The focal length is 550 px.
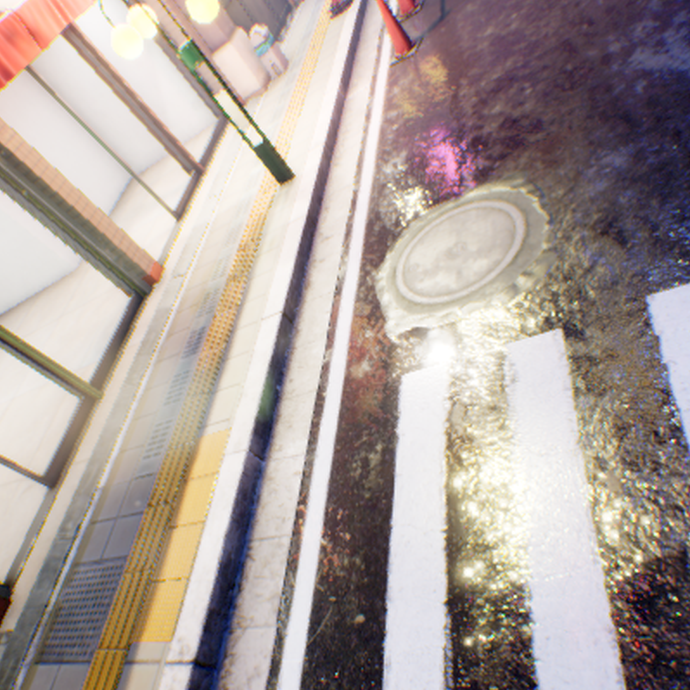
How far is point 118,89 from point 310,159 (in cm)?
311

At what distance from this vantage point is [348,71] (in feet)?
26.3

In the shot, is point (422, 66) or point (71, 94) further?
point (71, 94)

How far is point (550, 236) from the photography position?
3842 millimetres

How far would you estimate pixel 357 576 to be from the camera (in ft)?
9.89

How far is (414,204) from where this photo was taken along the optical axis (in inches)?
199

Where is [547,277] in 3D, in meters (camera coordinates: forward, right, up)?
(3.62, 1.30, 0.42)

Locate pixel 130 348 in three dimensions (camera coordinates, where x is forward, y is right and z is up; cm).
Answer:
(615, -240, -5)

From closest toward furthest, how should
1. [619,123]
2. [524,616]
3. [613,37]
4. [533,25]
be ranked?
1. [524,616]
2. [619,123]
3. [613,37]
4. [533,25]

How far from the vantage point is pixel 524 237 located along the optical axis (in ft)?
13.0

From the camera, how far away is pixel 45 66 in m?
9.67

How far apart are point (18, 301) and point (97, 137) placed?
4684 millimetres

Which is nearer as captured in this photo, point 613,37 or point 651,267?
point 651,267

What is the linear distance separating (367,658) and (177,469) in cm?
216

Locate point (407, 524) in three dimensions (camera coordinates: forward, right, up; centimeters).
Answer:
(305, 35, -101)

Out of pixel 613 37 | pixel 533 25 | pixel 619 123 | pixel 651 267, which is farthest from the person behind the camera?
pixel 533 25

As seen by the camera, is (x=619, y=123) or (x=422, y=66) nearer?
(x=619, y=123)

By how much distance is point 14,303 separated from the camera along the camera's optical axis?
33.3 feet

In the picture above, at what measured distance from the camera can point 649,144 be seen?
12.7 ft

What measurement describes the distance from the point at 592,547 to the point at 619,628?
1.14ft

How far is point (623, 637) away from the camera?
85.9 inches

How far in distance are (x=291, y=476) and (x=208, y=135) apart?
25.8 feet

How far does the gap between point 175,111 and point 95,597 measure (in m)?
8.67
